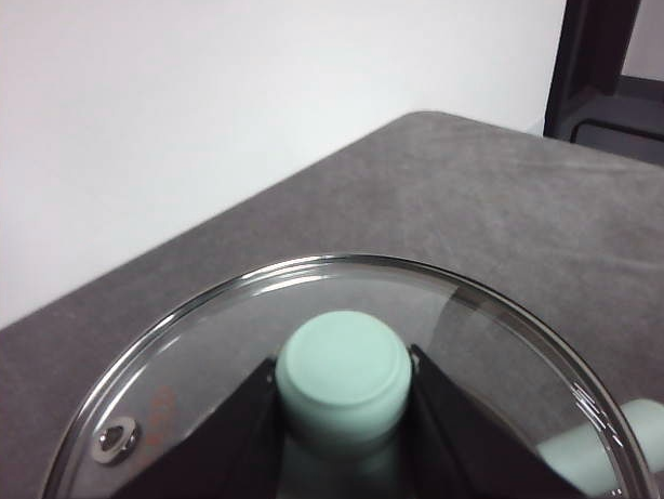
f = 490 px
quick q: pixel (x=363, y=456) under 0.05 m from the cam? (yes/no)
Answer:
no
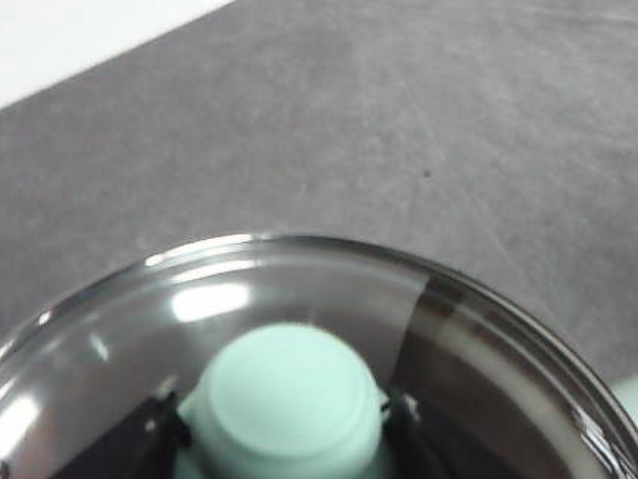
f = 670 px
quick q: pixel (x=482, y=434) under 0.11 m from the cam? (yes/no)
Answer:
no
